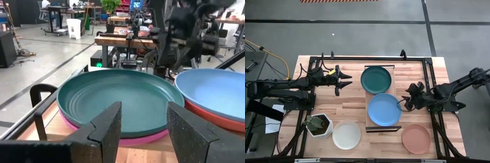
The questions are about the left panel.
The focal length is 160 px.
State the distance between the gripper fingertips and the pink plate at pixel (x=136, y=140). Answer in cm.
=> 9.3 cm.
